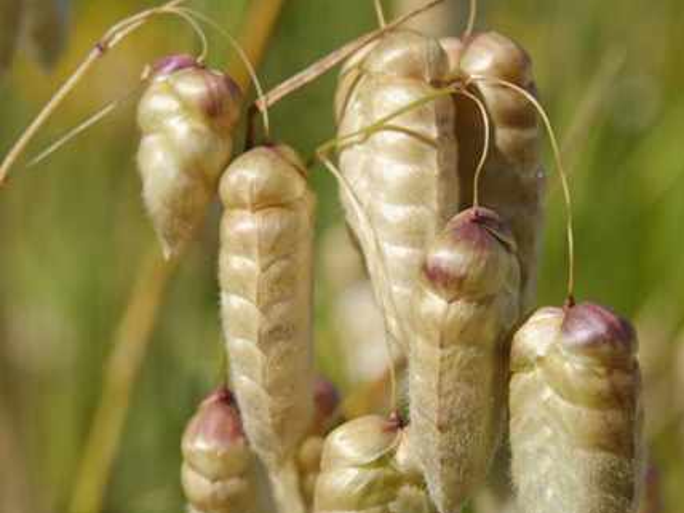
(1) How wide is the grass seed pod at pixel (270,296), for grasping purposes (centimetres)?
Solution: 0.5cm.
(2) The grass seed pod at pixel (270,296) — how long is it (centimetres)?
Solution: 1.7cm.
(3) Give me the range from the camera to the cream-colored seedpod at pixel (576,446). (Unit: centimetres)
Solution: 9.5cm.
